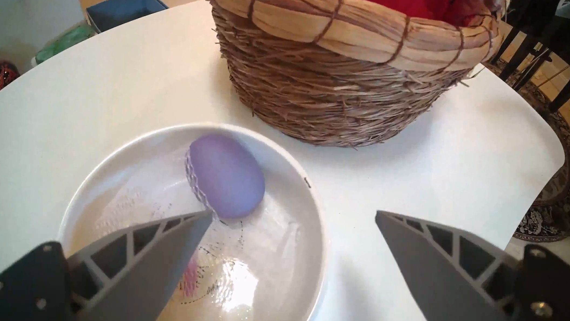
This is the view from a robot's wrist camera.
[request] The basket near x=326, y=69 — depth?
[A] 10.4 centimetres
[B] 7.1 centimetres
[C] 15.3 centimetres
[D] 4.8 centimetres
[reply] [C] 15.3 centimetres
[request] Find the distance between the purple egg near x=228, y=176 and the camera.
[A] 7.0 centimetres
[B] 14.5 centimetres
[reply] [B] 14.5 centimetres
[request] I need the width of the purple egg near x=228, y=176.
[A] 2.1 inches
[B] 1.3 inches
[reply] [A] 2.1 inches
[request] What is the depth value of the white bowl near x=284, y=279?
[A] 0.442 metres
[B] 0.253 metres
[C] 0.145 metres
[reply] [C] 0.145 metres
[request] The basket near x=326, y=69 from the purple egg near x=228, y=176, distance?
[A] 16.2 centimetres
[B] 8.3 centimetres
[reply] [B] 8.3 centimetres
